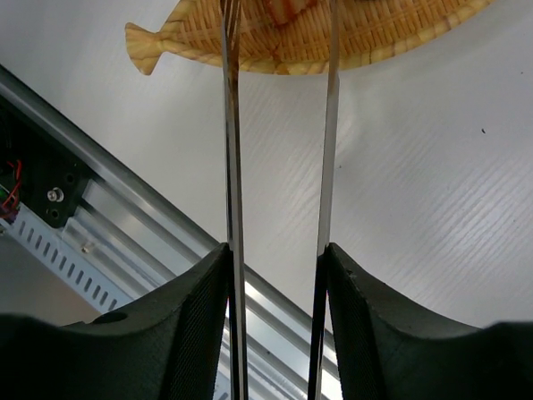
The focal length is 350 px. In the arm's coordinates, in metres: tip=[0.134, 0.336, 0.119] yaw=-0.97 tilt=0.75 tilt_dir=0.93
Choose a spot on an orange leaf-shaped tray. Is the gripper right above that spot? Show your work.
Orange leaf-shaped tray: pixel (382, 29)
Spot straight below the gripper: (321, 205)
Gap right in the image ≈ 0.036 m
Gap up in the image ≈ 0.110 m
Image right, in the arm's axes = (cos(yaw), sin(yaw)) = (cos(-0.97), sin(-0.97)) = (0.565, -0.825)
Image up, in the arm's axes = (-sin(yaw), cos(yaw)) = (0.825, 0.565)
Move = gap right · image right + gap up · image up = 0.036 · (0.565, -0.825) + 0.110 · (0.825, 0.565) = (0.111, 0.032) m
Goal = tip + move = (0.134, 0.336) + (0.111, 0.032) = (0.245, 0.368) m
Length of the move = √(0.111² + 0.032²) = 0.116 m
Lined up (within 0.02 m)? 0.116 ≥ 0.02, so no
